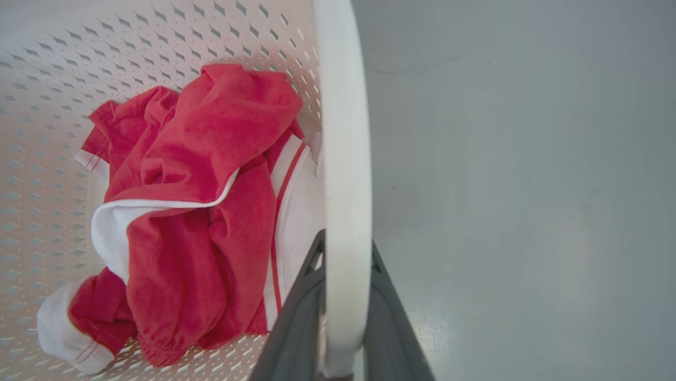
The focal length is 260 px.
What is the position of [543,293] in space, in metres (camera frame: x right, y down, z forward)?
(0.164, 0.067, 0.204)

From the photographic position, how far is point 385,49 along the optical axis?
23.5cm

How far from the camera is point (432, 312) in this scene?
21.9 cm

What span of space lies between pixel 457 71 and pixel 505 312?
0.209 m

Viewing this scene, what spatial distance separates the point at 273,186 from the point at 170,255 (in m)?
0.076

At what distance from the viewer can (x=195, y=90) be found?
0.166 metres

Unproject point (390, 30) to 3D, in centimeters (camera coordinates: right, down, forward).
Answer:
(4.6, -16.7, 23.6)

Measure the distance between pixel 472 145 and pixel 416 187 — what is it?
0.059 metres

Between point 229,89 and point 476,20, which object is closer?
point 229,89

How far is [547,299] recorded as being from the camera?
20.3 centimetres

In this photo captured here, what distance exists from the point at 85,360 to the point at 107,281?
48mm

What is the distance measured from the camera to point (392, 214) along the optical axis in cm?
22.4

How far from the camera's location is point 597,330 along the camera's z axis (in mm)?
194

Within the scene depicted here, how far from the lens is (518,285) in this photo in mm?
208

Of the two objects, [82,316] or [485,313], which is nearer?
[82,316]

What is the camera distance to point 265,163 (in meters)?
0.173

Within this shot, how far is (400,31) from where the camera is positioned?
0.235m

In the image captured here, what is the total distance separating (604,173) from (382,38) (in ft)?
0.723

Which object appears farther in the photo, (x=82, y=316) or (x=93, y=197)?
(x=93, y=197)

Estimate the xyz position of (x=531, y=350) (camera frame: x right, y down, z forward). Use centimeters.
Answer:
(15.4, 11.3, 20.3)

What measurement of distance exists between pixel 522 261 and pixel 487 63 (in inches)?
6.77
